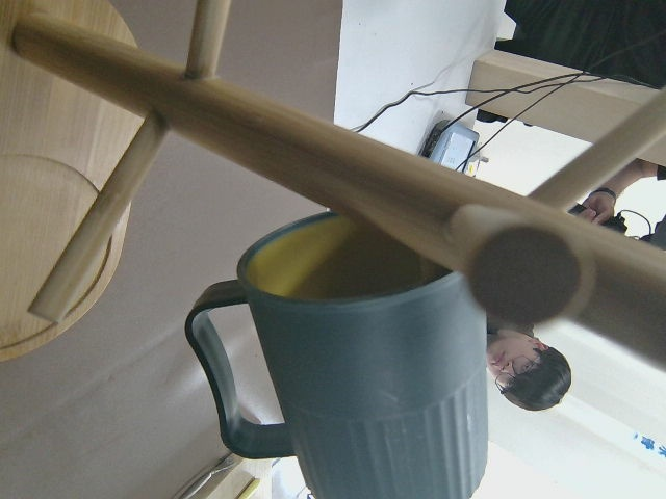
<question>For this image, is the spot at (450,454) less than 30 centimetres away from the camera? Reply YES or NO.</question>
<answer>YES</answer>
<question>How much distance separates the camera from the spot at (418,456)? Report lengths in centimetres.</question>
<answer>Around 14.5 centimetres</answer>
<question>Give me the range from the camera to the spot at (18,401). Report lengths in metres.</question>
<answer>Around 0.302 metres</answer>
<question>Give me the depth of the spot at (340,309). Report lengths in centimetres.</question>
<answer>Around 12.9 centimetres</answer>
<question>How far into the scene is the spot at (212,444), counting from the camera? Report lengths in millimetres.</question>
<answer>Around 487 millimetres</answer>
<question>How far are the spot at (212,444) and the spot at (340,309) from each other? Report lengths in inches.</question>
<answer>Around 16.5 inches</answer>
